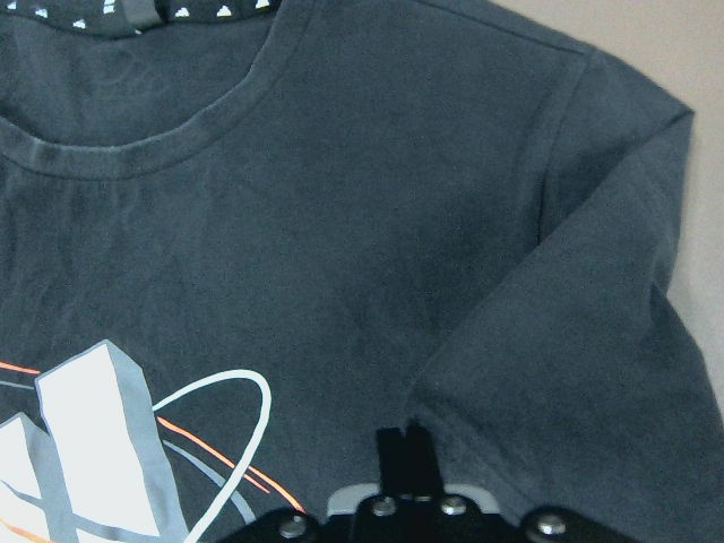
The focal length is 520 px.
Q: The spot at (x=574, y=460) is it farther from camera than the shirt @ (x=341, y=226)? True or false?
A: False
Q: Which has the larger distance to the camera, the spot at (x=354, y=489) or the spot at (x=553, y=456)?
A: The spot at (x=553, y=456)
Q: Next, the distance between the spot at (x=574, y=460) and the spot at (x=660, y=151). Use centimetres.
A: 13.2 cm
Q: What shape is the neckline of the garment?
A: Rounded, like a curved scoop
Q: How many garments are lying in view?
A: There is one garment in view.
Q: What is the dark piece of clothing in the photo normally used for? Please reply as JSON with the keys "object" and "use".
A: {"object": "shirt", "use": "worn on the upper body as clothing"}
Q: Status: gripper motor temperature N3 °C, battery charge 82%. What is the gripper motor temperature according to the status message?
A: The gripper motor temperature is N3 °C.
